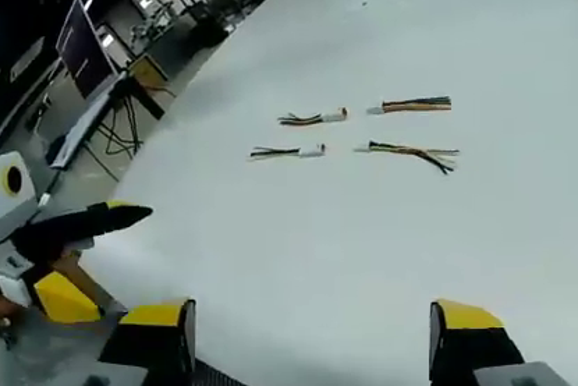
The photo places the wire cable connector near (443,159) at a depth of 0.211 metres.
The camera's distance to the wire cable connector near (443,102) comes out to 0.245 metres.
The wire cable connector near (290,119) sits 0.350 metres from the camera.
